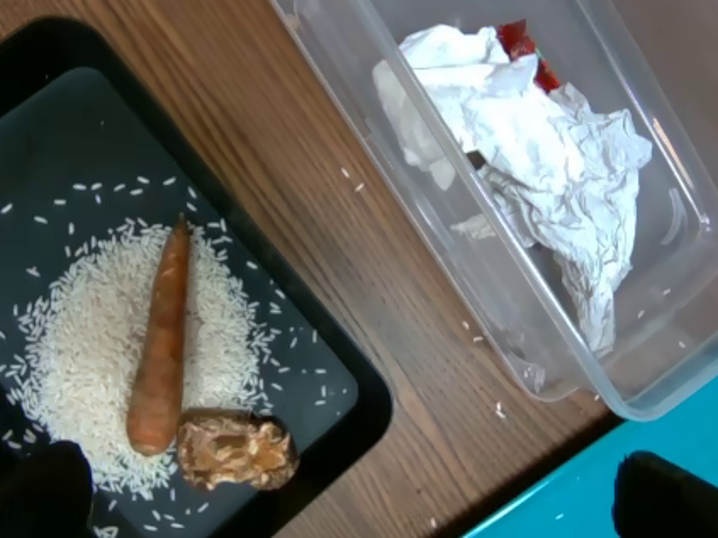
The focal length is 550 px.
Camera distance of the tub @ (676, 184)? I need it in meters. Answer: ~0.372 m
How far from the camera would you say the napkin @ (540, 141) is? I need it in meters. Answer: ~0.301 m
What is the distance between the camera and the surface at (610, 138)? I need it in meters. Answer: ~0.311 m
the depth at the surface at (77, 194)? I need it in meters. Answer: ~0.298 m
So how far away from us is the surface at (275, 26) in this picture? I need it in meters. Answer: ~0.324 m
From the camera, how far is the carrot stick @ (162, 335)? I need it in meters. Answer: ~0.285 m
